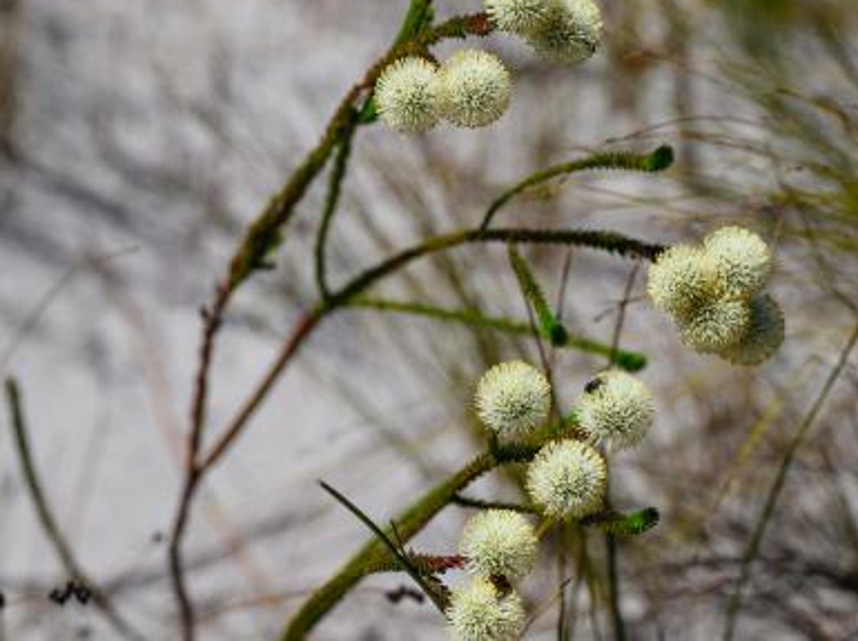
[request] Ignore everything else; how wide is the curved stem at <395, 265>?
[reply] 0.2 cm
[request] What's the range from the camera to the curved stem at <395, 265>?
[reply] 33.1 cm
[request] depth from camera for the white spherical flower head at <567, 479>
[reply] 26.6 cm
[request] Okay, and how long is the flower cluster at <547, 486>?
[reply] 3.7 cm
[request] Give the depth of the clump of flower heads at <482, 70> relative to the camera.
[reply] 27.3 cm
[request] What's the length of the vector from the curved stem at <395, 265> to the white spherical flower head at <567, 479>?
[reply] 7.5 cm
